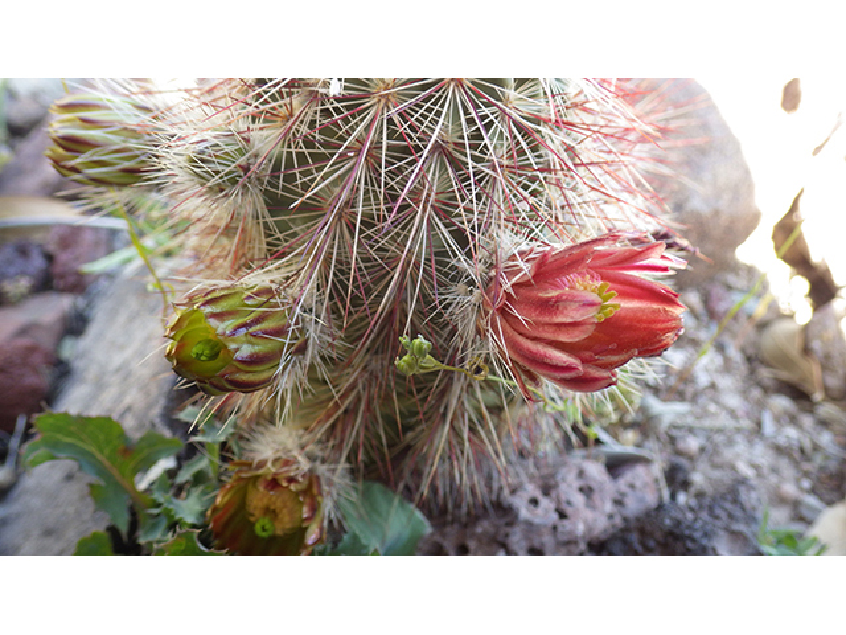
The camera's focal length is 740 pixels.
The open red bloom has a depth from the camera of 0.117 meters.
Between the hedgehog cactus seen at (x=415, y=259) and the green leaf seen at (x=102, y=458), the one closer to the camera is the hedgehog cactus.
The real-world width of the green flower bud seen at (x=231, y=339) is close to 0.022 meters.
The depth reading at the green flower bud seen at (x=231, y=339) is 0.125 meters.
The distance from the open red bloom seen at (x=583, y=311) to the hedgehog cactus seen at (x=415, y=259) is 0.036 meters.
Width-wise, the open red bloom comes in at 0.030 meters.
